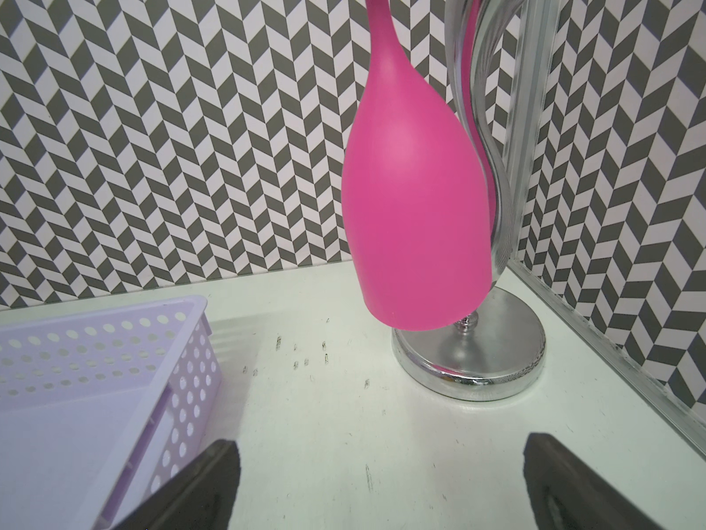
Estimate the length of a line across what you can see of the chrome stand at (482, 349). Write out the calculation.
Real span ≈ 13.6 cm
Endpoints: (414, 379), (541, 324)
Apparent span = √((541 − 414)² + (379 − 324)²) = 138 px
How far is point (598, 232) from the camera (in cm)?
35.9
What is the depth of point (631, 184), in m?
0.311
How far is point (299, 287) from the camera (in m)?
0.412
